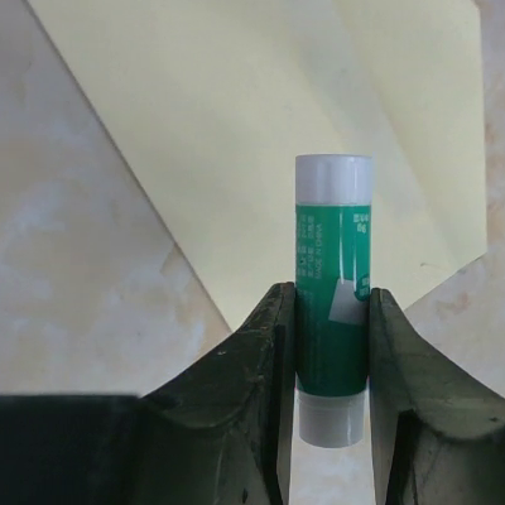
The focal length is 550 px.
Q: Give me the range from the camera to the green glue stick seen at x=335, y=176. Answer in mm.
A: 131mm.
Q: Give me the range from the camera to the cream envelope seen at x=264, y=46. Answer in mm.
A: 230mm.
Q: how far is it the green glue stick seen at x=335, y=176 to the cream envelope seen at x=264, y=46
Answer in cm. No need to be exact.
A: 12cm.
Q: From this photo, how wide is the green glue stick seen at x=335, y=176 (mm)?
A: 18mm.
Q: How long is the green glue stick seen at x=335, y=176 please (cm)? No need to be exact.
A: 7cm.
